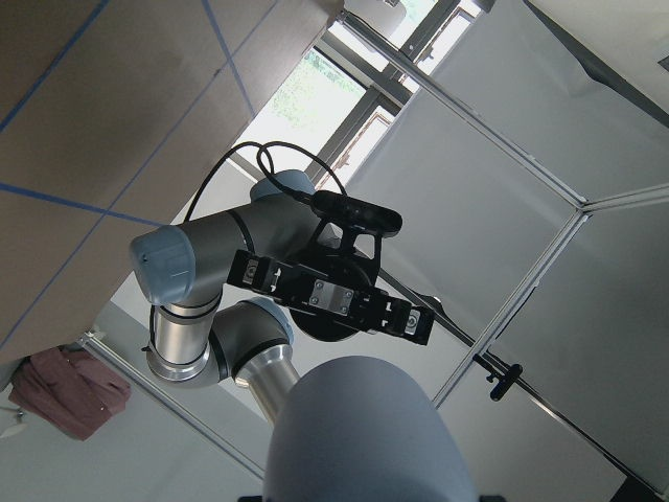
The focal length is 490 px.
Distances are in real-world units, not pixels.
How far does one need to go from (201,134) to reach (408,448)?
1074mm

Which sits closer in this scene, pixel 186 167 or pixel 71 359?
pixel 186 167

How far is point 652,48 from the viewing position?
7.969 ft

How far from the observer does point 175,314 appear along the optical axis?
0.571 m

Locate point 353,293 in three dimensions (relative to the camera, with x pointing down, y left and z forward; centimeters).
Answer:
(3.0, -1.4, 35.5)

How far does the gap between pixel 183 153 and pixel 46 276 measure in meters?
0.382

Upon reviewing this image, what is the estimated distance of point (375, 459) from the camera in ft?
0.437

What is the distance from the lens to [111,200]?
37.36 inches

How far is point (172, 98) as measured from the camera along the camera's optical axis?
89.4 cm

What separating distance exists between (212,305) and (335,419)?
0.454 m

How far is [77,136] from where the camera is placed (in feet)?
2.364

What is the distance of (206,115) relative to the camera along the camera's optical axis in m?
1.071

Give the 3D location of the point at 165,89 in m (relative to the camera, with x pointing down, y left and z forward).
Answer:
(-0.286, 0.295, 0.849)

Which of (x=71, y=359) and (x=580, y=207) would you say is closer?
(x=580, y=207)

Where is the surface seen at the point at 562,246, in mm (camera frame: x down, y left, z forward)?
(-19, -644, 1368)

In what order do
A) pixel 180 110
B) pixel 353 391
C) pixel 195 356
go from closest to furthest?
pixel 353 391 < pixel 195 356 < pixel 180 110

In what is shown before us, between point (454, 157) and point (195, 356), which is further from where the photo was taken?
point (454, 157)

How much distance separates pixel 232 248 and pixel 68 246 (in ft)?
1.853

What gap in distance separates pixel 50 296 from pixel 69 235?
0.185 meters

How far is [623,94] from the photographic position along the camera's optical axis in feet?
9.048

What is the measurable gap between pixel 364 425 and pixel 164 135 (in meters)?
0.929

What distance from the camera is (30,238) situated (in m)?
0.793

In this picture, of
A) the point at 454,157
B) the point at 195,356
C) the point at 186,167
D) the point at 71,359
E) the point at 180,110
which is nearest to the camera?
the point at 195,356
